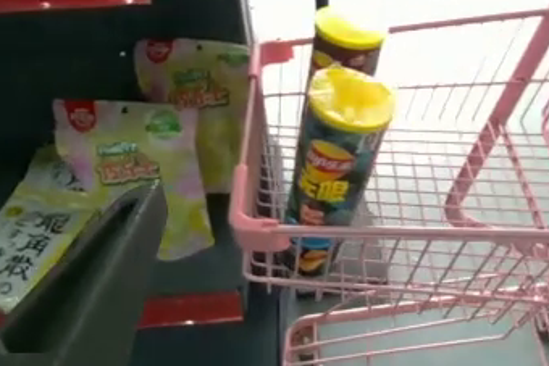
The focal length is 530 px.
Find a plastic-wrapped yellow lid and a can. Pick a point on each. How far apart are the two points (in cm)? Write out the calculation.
Plastic-wrapped yellow lid: pixel (351, 97), depth ~ 40.8 cm
Can: pixel (347, 42), depth ~ 48.2 cm
Offset in the image plane ~ 6.7 cm
Depth offset = 48.2 - 40.8 = 7.4 cm
Straight-line distance = sqrt(offset in the image plane**2 + depth offset**2) = sqrt(6.7**2 + 7.4**2) = 10.0 cm
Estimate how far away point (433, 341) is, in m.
1.209
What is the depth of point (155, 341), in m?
1.057
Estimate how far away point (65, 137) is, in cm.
61.5
